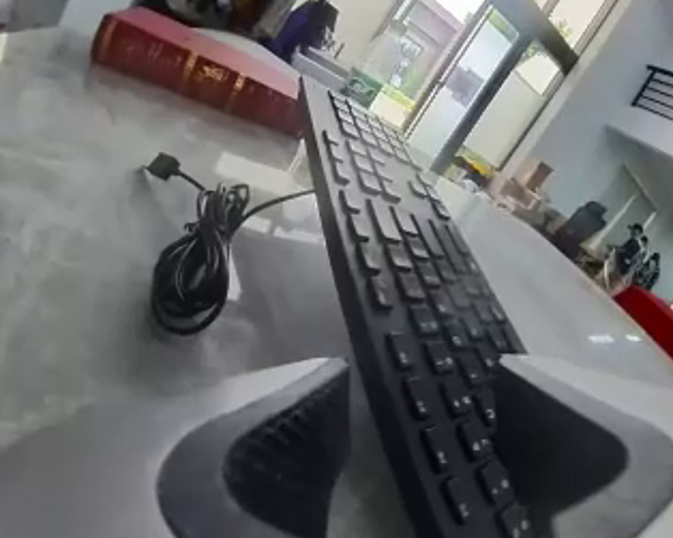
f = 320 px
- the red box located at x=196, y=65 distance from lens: 32.7 centimeters.
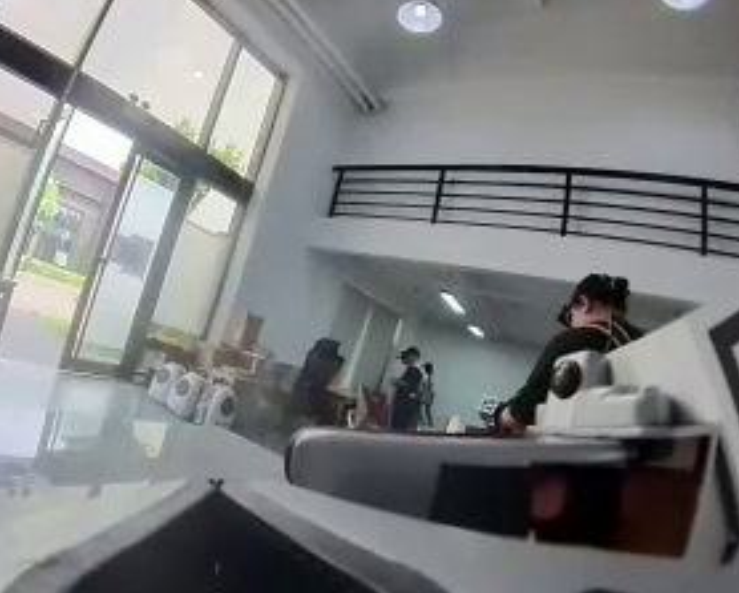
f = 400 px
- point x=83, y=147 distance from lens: 293.4 centimeters.
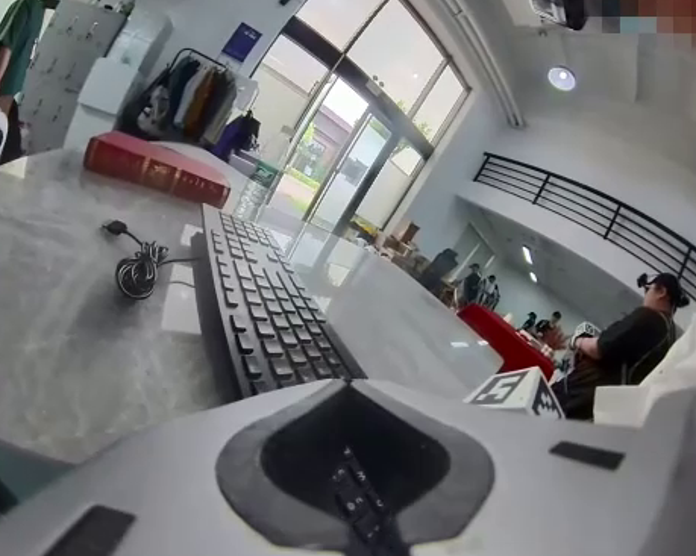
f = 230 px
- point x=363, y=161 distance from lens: 381.6 centimeters.
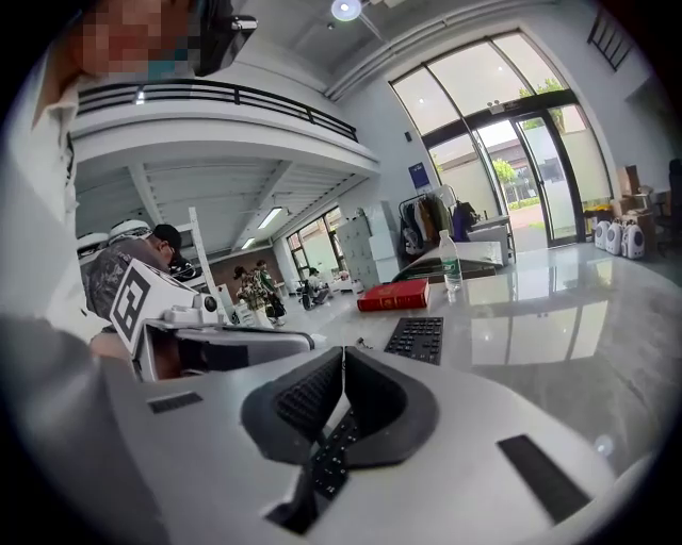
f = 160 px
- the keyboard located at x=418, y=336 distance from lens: 35.4 centimeters.
